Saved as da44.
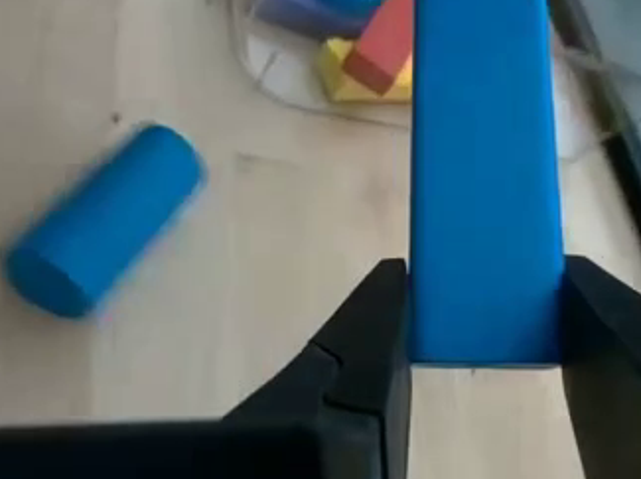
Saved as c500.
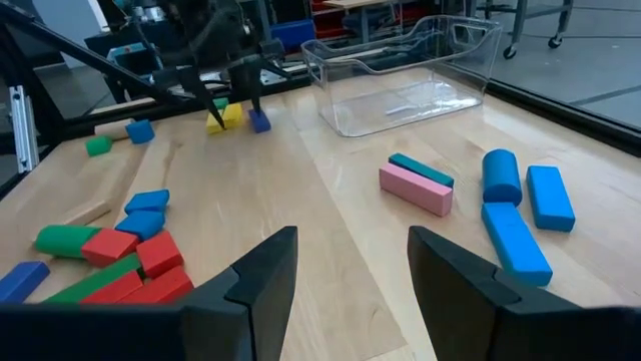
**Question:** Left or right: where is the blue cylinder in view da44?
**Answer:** Left

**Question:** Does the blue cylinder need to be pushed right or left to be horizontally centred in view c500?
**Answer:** Left

